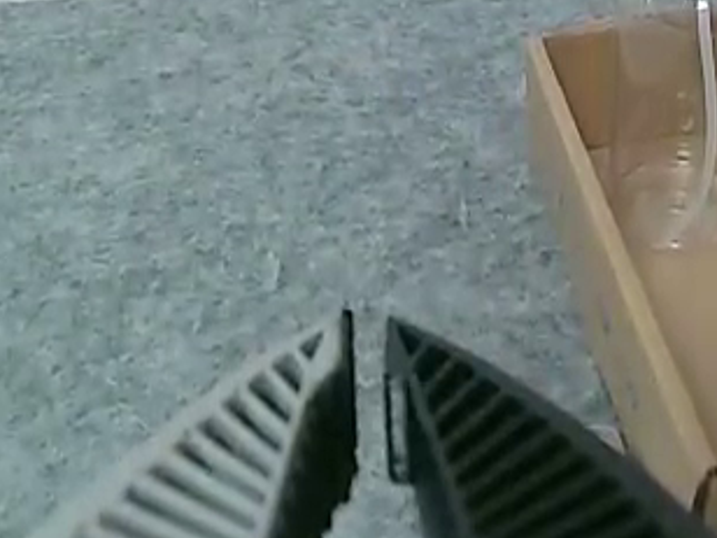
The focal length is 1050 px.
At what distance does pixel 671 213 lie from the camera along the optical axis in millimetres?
372

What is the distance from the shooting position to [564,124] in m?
0.346

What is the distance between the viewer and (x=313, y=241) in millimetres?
417

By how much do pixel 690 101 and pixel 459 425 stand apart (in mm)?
258

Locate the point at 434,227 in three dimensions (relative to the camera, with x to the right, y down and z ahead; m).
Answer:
(0.030, -0.016, 0.415)

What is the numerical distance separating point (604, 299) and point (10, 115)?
30.6 centimetres

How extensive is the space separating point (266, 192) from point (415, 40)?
0.380ft

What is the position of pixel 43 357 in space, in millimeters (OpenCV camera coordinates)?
(-113, 31, 401)

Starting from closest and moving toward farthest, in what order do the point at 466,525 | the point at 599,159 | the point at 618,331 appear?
the point at 466,525 → the point at 618,331 → the point at 599,159

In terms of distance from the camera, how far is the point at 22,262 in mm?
435

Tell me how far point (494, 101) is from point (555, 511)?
380 mm

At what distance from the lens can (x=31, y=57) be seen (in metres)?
0.528

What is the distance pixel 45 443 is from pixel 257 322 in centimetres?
8.0

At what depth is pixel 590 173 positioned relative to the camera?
331 mm

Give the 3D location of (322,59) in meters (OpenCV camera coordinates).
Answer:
(-0.017, -0.099, 0.496)

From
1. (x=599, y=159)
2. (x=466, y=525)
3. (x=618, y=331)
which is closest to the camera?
(x=466, y=525)

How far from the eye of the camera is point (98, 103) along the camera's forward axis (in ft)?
1.624

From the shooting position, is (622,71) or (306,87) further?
(306,87)

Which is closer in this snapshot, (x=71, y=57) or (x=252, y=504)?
(x=252, y=504)

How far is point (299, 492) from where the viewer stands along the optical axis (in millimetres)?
102

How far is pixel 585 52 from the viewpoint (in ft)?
1.253
